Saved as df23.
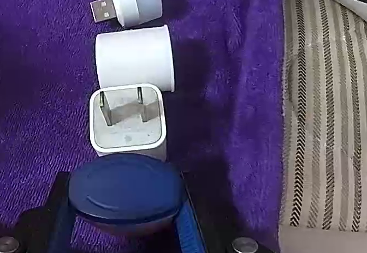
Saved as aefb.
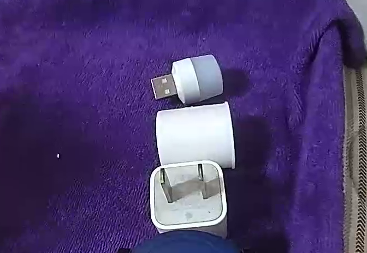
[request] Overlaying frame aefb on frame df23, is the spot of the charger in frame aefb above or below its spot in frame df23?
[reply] below
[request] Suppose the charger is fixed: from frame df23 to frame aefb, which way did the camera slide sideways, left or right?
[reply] left
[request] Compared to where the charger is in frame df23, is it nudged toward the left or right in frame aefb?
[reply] right
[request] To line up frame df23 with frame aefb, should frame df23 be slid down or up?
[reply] down
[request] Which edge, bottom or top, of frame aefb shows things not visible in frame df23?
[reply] top
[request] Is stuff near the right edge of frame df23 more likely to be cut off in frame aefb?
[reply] yes
